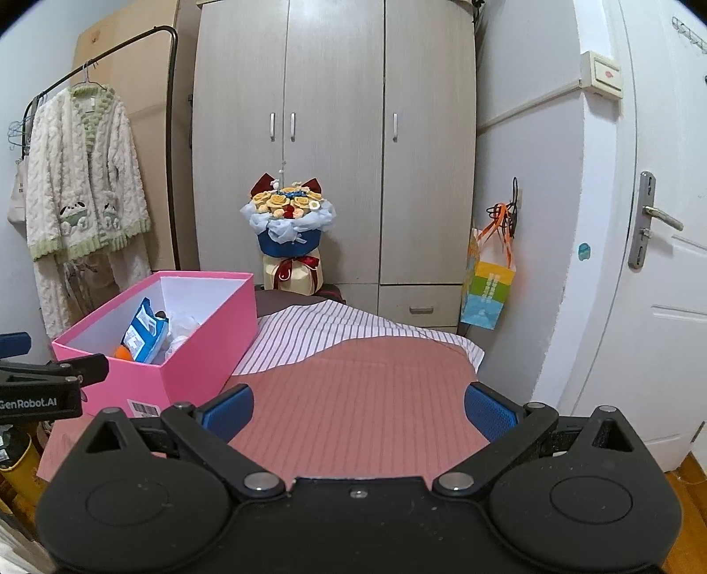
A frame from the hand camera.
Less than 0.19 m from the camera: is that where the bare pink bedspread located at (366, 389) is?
no
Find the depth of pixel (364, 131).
103.8 cm
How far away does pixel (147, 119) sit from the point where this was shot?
101.1 cm
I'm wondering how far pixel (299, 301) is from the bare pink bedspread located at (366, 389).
35.3 cm
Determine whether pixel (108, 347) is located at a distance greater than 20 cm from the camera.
yes
